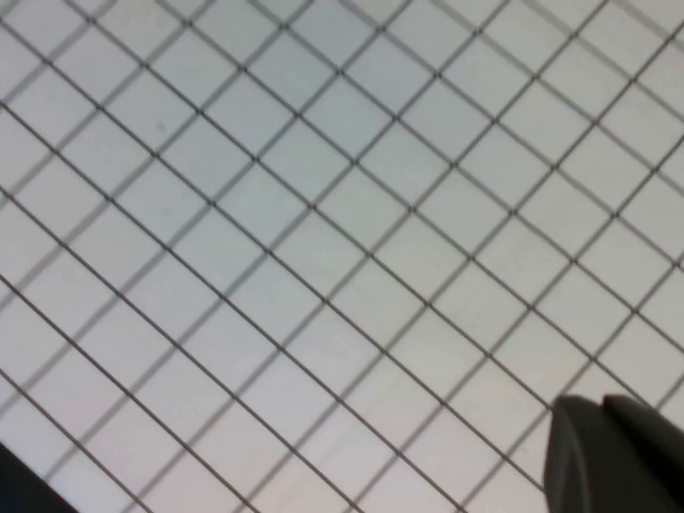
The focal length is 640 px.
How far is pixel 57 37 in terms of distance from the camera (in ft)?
1.389

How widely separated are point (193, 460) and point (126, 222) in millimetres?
155

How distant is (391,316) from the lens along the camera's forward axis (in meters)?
0.409

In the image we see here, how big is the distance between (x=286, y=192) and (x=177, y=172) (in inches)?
2.82

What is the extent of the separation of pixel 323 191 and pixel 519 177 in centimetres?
12.7

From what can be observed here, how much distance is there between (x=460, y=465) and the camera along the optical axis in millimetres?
402

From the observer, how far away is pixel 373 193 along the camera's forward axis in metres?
0.416

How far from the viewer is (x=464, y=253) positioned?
1.353 feet

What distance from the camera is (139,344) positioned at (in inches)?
16.06

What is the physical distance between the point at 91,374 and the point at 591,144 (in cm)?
35.0

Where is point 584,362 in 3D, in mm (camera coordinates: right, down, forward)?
(156, 62, 406)

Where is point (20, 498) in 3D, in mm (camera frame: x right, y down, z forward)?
(-191, 144, 398)

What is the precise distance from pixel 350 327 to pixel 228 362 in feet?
0.262

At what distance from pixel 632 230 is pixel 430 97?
0.154m

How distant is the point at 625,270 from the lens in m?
0.411

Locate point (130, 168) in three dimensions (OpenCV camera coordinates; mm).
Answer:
(-130, -62, 417)

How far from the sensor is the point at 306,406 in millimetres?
405

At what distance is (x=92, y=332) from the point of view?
408 millimetres
